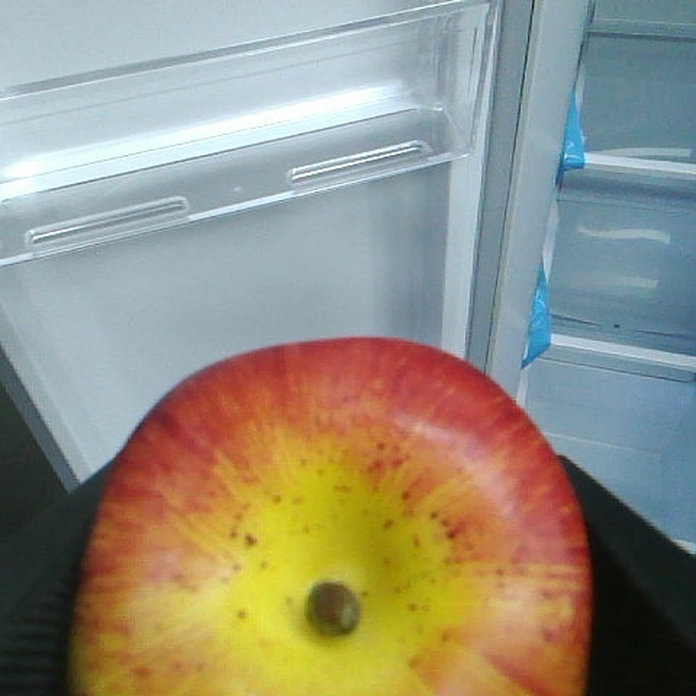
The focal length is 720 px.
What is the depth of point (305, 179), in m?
0.367
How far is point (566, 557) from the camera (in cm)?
8.8
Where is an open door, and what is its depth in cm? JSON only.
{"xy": [248, 305], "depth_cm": 49.9}
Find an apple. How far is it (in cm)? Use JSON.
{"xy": [335, 495], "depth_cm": 9.0}
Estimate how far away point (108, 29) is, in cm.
35.0
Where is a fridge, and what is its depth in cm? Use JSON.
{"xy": [638, 421], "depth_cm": 120.6}
